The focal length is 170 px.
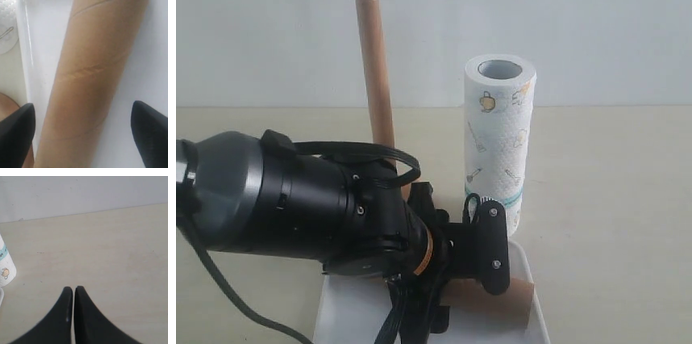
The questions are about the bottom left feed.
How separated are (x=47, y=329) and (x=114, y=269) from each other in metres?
0.34

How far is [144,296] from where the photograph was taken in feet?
1.10

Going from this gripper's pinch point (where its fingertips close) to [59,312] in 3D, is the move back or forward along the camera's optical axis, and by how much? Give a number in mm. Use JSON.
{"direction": "back", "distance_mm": 37}

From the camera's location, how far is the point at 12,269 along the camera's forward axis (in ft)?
1.31

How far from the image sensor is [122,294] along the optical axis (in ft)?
1.14

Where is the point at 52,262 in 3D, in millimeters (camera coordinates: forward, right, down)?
(447, -84, 5)

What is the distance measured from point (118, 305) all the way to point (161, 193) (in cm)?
49.8

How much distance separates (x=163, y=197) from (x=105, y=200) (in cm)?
21.2

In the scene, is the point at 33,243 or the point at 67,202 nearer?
the point at 33,243

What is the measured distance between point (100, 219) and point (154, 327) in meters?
0.42

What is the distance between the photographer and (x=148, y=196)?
64.0 cm

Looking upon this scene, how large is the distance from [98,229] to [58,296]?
0.945 ft

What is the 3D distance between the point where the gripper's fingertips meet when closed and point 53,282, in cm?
27.4

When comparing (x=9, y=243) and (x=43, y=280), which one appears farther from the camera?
(x=9, y=243)

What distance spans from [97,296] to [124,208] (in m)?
0.44

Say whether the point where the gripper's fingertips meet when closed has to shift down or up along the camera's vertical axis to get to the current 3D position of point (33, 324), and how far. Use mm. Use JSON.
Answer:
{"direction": "down", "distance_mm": 88}

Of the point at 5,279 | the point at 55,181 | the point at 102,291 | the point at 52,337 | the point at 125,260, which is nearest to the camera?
the point at 52,337

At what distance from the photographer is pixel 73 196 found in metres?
0.62

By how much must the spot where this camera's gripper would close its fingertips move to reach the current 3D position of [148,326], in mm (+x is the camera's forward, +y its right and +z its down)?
(169, 111, 80)

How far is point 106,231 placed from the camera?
0.55m

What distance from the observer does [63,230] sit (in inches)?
22.76

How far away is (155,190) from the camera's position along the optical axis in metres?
0.63

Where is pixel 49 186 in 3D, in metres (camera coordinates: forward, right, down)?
(0.598, -0.122, -0.260)

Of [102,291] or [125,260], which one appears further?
[125,260]

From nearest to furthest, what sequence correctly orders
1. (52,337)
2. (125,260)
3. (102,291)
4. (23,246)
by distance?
(52,337) < (102,291) < (125,260) < (23,246)

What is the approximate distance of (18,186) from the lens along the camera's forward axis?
0.59 m

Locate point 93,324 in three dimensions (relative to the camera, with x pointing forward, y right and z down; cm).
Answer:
(7.4, 0.4, 2.7)
